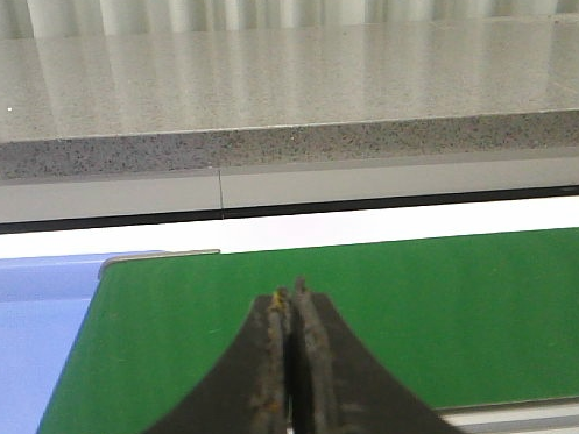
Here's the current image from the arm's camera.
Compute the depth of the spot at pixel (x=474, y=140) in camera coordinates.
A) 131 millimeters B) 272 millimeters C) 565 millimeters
C
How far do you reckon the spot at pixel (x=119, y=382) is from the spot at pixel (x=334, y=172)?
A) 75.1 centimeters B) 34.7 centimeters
B
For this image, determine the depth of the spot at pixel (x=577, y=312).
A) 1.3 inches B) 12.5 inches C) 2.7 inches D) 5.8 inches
B
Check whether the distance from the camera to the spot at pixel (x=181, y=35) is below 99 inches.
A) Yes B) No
A
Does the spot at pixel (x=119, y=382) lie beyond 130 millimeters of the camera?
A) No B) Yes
B
